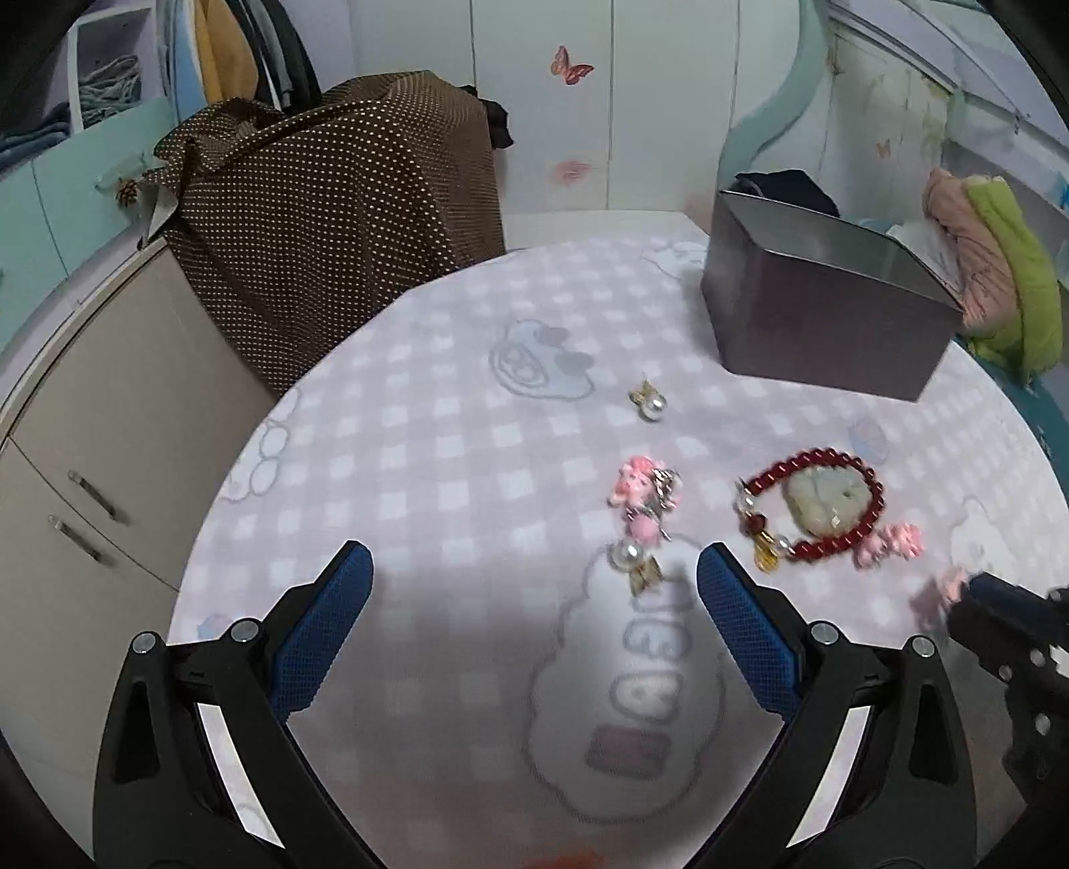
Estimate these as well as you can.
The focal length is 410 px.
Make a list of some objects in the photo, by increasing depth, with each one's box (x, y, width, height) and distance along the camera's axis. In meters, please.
- pink bear charm: [854, 532, 35, 37], 0.115 m
- red bead bracelet: [736, 449, 149, 123], 0.124 m
- pink beaded keychain: [608, 456, 73, 140], 0.145 m
- pink bear charm: [608, 456, 71, 91], 0.146 m
- dark gray box: [702, 191, 260, 210], 0.147 m
- brown polka dot cloth: [145, 72, 359, 323], 0.491 m
- black cloth: [460, 86, 54, 63], 0.841 m
- black cloth: [730, 169, 111, 49], 0.888 m

